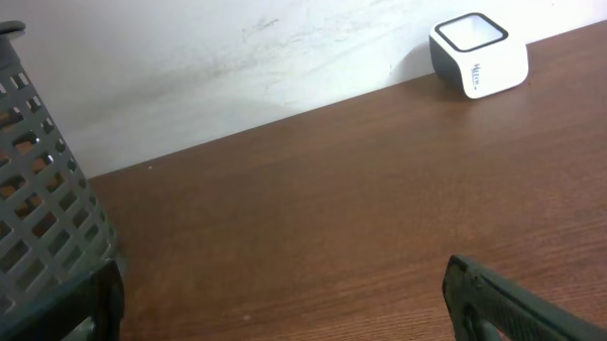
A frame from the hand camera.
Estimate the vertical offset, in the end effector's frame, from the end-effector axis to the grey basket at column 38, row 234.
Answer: Down by 11.6 cm.
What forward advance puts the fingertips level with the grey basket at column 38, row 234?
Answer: 16.1 cm.
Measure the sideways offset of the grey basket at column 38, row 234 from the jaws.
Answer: Left by 22.2 cm.
